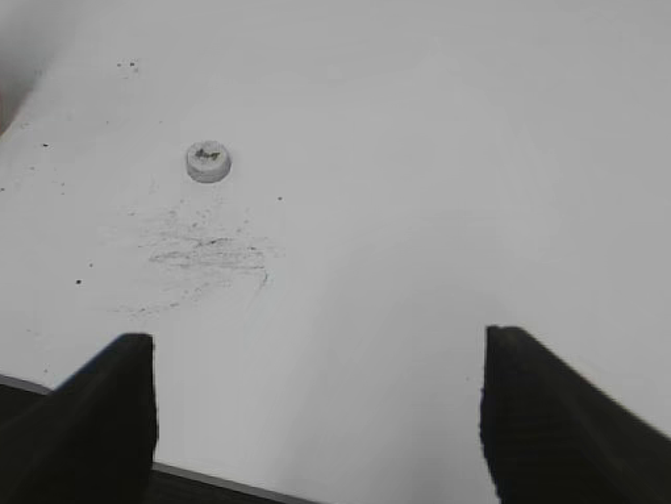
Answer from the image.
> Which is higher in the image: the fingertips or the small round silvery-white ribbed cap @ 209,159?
the small round silvery-white ribbed cap @ 209,159
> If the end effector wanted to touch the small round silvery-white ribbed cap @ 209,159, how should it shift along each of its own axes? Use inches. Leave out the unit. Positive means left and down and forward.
[2.9, 2.3, 13.1]
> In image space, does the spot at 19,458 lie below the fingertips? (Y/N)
Y
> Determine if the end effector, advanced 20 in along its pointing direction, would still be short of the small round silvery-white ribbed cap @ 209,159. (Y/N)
N
